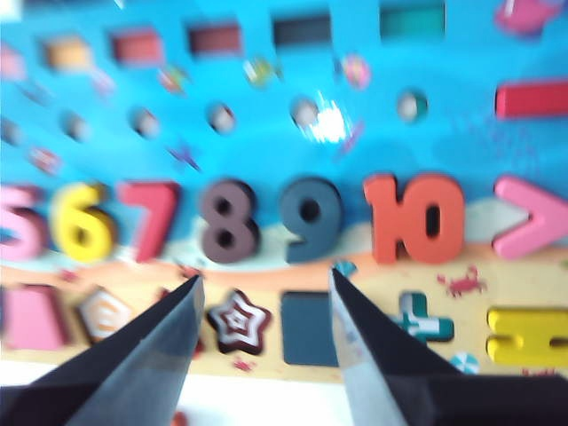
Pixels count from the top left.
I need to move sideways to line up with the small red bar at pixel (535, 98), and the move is 4 inches right.
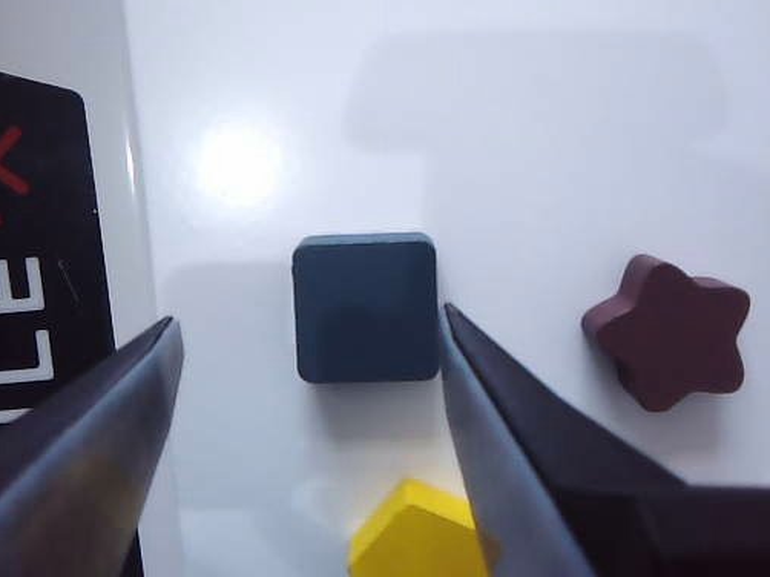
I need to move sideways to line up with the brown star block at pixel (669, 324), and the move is 3 inches right.
